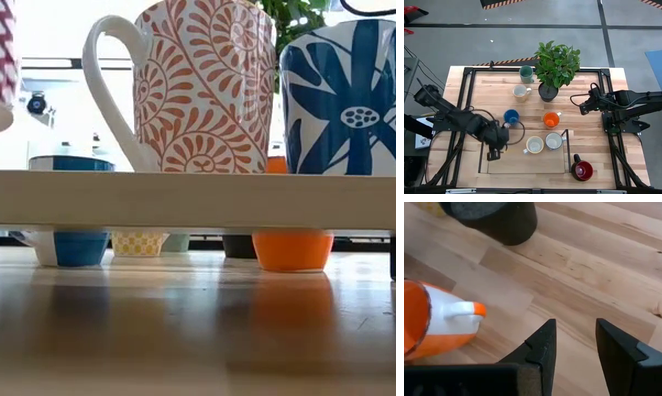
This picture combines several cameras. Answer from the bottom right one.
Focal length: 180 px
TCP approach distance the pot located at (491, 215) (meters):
0.130
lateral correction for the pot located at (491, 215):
left
